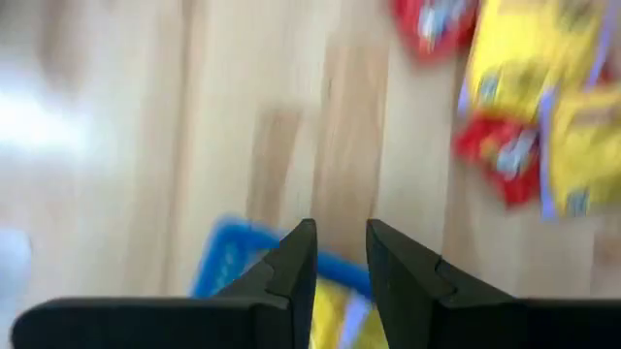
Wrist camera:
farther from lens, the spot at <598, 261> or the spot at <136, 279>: The spot at <136, 279>
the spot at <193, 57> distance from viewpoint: 0.230 meters
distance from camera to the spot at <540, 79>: 0.176 meters
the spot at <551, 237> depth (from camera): 0.198 meters
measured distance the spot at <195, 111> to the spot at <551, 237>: 0.254 meters
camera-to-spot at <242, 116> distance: 0.224 meters
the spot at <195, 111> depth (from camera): 0.228 meters
